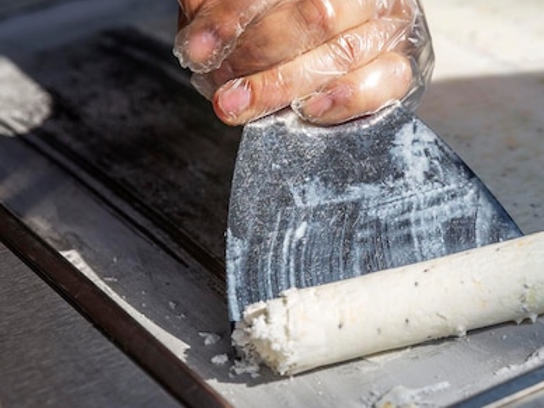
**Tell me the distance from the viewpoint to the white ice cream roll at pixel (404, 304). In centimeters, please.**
54.8

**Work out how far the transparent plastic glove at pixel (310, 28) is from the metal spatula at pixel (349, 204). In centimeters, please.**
6.1

